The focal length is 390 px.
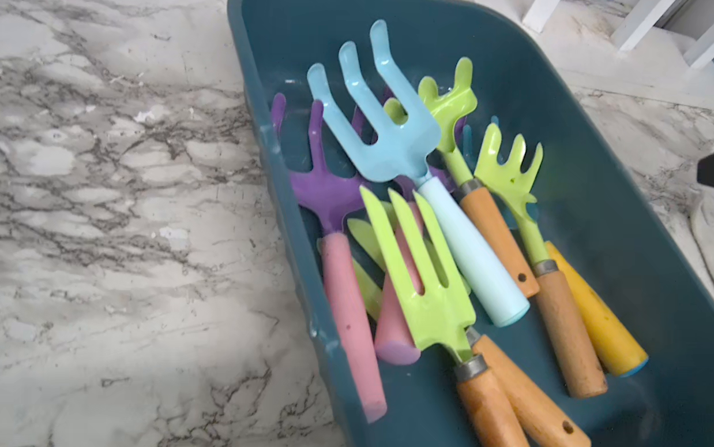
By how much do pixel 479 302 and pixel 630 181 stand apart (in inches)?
5.29

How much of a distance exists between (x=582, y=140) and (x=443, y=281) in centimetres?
16.9

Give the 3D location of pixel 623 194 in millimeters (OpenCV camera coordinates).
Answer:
(187, -18, 270)

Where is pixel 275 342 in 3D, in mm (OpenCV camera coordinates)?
(-44, 62, 208)

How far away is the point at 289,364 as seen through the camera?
20.3 cm

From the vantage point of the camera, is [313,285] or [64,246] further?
[64,246]

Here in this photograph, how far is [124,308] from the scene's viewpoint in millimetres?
197

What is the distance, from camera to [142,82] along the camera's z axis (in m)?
0.280

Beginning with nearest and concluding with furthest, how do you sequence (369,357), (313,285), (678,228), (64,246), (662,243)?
(313,285) → (369,357) → (64,246) → (662,243) → (678,228)

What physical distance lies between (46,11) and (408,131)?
0.841ft

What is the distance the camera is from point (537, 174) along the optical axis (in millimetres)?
325

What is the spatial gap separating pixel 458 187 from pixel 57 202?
246 mm

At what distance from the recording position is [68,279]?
0.197m

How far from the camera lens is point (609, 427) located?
0.231 meters

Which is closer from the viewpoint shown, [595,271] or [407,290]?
[407,290]

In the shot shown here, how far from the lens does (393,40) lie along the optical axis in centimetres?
32.3

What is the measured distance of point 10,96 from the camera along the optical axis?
245 millimetres

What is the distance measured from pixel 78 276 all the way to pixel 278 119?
0.148 m

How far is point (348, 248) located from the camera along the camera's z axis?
0.731ft

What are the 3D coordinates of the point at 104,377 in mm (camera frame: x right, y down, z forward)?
(-117, 67, 177)

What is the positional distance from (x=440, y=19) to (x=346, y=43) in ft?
0.259

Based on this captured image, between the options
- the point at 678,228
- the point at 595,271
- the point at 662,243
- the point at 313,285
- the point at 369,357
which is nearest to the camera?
the point at 313,285
